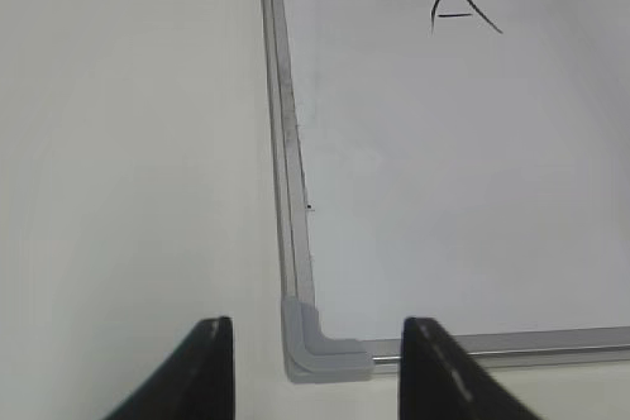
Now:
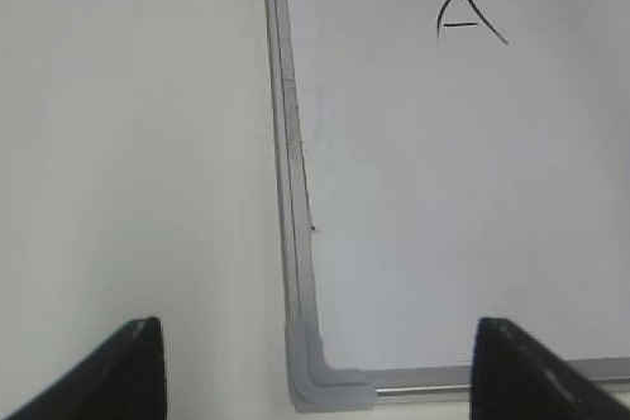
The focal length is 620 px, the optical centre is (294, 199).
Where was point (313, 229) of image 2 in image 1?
[309, 208]
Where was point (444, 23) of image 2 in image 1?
[439, 14]
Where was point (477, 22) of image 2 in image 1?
[471, 13]
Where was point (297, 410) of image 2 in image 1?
[293, 381]
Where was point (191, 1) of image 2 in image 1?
out of view
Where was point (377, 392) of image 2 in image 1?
[374, 360]
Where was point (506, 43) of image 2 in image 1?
[499, 33]
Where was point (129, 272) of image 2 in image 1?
[126, 250]
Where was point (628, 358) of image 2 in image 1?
[624, 328]
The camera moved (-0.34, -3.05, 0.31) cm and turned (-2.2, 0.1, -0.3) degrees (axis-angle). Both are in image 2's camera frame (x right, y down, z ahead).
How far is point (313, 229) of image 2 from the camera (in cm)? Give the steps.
In image 1: (309, 208)
Lens distortion: small
Corrected for the turn = (309, 208) rotated by (2.2, -0.1, 0.3) degrees = (308, 184)
Disparity in y = 184 - 229 = -45 px
Pixels from centre = 184 - 199 = -15 px
Depth = (focal length · move down - pixels from centre · move ahead) / disparity = (620 · (-3.05) - (-15) · 0.31) / (-45) = (-1891 - (-4.65)) / (-45) = -1886.35 / (-45) = 41.9 cm
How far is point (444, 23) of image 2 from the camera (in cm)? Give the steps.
In image 1: (439, 14)
Lens distortion: small
Corrected for the turn = (439, 14) rotated by (2.2, -0.1, 0.3) degrees = (441, -11)
Disparity in y = -11 - 23 = -34 px
Pixels from centre = -11 - 199 = -210 px
Depth = (focal length · move down - pixels from centre · move ahead) / disparity = (620 · (-3.05) - (-210) · 0.31) / (-34) = (-1891 - (-65.1)) / (-34) = -1825.9 / (-34) = 53.7 cm
